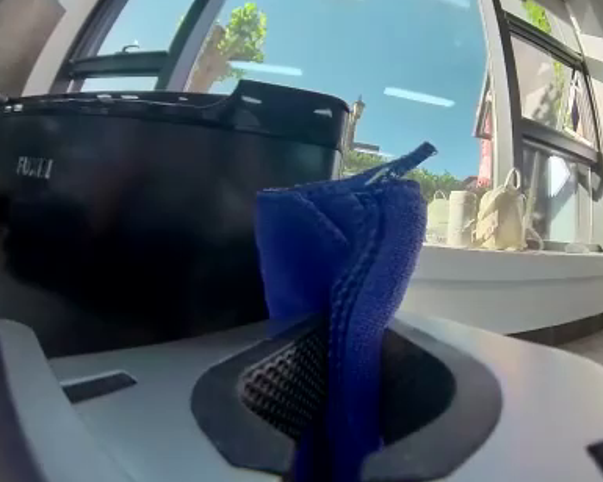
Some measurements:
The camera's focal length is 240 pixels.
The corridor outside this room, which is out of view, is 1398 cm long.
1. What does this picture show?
A gripper holds up a piece of blue fabric beside a large black container, with bright windows in the background.
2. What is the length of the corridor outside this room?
1398 cm
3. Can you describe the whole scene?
In the foreground, a grey and black gripper holds a piece of blue fabric with a visible seam. A large black container with pale lettering stands on the left, and a pale bag and a light-coloured cylindrical item sit on a ledge to the right. Behind them, large windows look out on greenery and a blue sky.
4. Find the distance between pixel (361, 91) and pixel (295, 251).
Around 122.3 centimetres.
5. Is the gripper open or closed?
It is closed on the item it is holding.
6. Roughly how far is pixel (165, 14) from the blue cloth seen at (337, 258) in the actual scene?
About 172.8 centimetres.
7. Tell me how far into the scene the blue cloth seen at (337, 258) sits, measured from the camera.
It's about 9.5 centimetres away.
